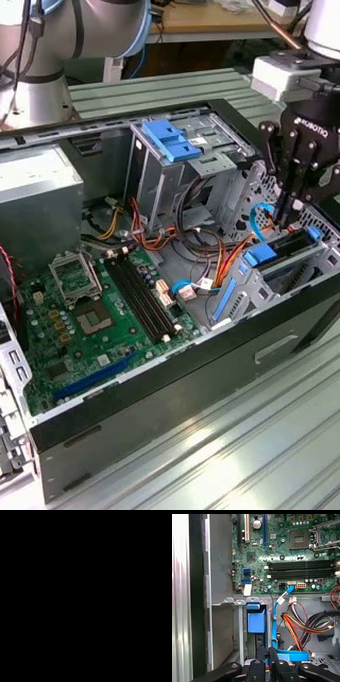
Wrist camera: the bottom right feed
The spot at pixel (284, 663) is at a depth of 10.9cm.
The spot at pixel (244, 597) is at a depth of 34.4cm.
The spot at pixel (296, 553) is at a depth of 31.4cm.
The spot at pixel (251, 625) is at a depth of 18.7cm.
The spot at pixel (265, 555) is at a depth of 32.6cm.
